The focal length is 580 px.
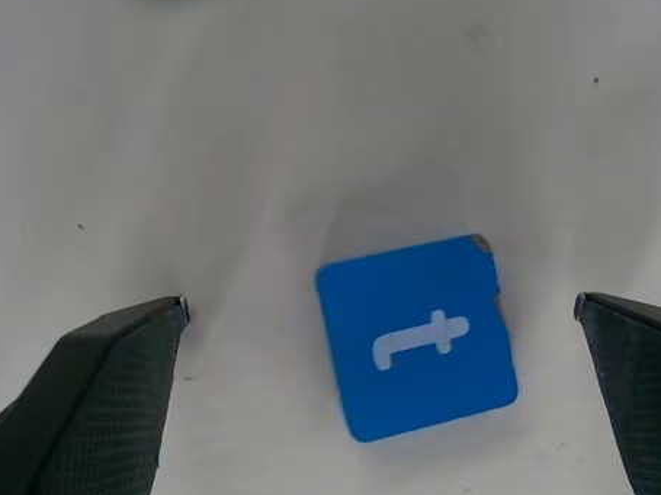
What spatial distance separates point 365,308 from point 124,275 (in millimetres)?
46

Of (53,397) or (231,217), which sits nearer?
(53,397)

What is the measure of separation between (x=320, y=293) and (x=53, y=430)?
4.9 cm

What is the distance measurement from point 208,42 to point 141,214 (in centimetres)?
3.4

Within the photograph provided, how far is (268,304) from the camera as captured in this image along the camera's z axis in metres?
0.109

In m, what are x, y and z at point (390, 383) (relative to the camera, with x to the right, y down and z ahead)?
(0.010, 0.024, 0.098)

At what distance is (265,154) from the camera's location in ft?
0.362

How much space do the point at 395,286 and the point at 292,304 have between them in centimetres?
2.1

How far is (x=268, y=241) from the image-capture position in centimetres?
11.0

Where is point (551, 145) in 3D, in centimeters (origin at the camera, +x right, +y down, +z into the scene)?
(4.5, -2.1, 11.5)

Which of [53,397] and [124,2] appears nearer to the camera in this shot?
[53,397]

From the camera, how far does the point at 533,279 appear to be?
0.113m

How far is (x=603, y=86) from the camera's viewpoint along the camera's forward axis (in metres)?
0.116

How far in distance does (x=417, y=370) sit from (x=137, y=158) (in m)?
0.064

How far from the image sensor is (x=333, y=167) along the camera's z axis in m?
0.111

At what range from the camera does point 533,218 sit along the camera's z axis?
0.374 feet

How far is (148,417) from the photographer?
0.085m

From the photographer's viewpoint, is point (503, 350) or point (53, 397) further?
point (503, 350)

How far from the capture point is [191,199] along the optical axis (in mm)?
109

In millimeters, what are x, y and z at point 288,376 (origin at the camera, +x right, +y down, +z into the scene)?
(-8, 24, 108)

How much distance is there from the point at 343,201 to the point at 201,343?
38 millimetres
